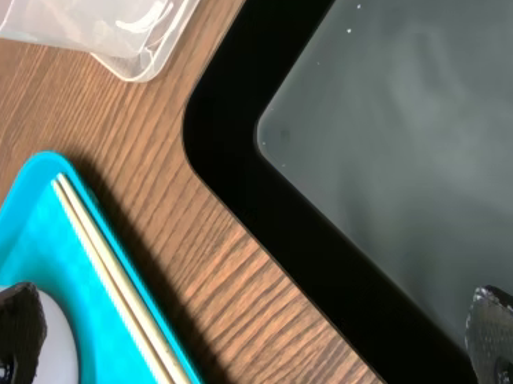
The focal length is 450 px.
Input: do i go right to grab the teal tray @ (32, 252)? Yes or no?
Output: No
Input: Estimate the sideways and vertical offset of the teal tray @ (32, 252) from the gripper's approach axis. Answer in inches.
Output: 7 to the left; 6 down
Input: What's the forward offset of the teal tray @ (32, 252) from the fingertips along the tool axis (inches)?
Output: 8
